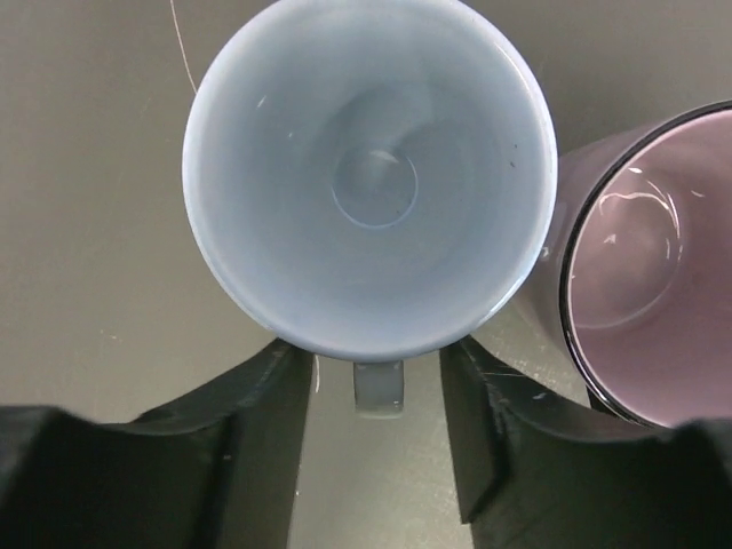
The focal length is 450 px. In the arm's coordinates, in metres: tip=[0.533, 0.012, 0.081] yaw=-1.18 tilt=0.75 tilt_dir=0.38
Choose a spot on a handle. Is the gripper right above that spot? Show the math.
Handle: at (378, 388)
Going straight down, the gripper lands at: (374, 332)
Error right in the picture: about 0.002 m
Error up in the picture: about -0.008 m
Picture right, in the arm's axes = (cos(yaw), sin(yaw)) = (cos(-1.18), sin(-1.18)) = (0.381, -0.925)
Picture up, in the arm's axes = (-sin(yaw), cos(yaw)) = (0.925, 0.381)
Move = error right * picture right + error up * picture up = 0.002 * (0.381, -0.925) + (-0.008) * (0.925, 0.381) = (-0.007, -0.005) m
New position = tip + move = (0.533, 0.012) + (-0.007, -0.005) = (0.526, 0.007) m
Distance to move = sqrt((-0.007)^2 + (-0.005)^2) = 0.009 m
Lined up (within 0.02 m)? 0.009 < 0.02, so yes
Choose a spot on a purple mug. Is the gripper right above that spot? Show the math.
Purple mug: at (642, 273)
Going straight down, the gripper lands at: (374, 332)
Error right in the picture: about 0.119 m
Error up in the picture: about 0.013 m
Picture right, in the arm's axes = (cos(yaw), sin(yaw)) = (cos(-1.18), sin(-1.18)) = (0.381, -0.925)
Picture up, in the arm's axes = (-sin(yaw), cos(yaw)) = (0.925, 0.381)
Move = error right * picture right + error up * picture up = 0.119 * (0.381, -0.925) + 0.013 * (0.925, 0.381) = (0.057, -0.105) m
New position = tip + move = (0.533, 0.012) + (0.057, -0.105) = (0.590, -0.093) m
Distance to move = sqrt(0.057^2 + (-0.105)^2) = 0.119 m
Lined up (within 0.02 m)? 0.119 >= 0.02, so no
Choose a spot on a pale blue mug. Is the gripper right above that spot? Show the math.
Pale blue mug: at (366, 183)
Going straight down, the gripper lands at: (374, 332)
Error right in the picture: about -0.001 m
Error up in the picture: about 0.049 m
Picture right, in the arm's axes = (cos(yaw), sin(yaw)) = (cos(-1.18), sin(-1.18)) = (0.381, -0.925)
Picture up, in the arm's axes = (-sin(yaw), cos(yaw)) = (0.925, 0.381)
Move = error right * picture right + error up * picture up = -0.001 * (0.381, -0.925) + 0.049 * (0.925, 0.381) = (0.045, 0.020) m
New position = tip + move = (0.533, 0.012) + (0.045, 0.020) = (0.578, 0.032) m
Distance to move = sqrt(0.045^2 + 0.020^2) = 0.049 m
Lined up (within 0.02 m)? 0.049 >= 0.02, so no
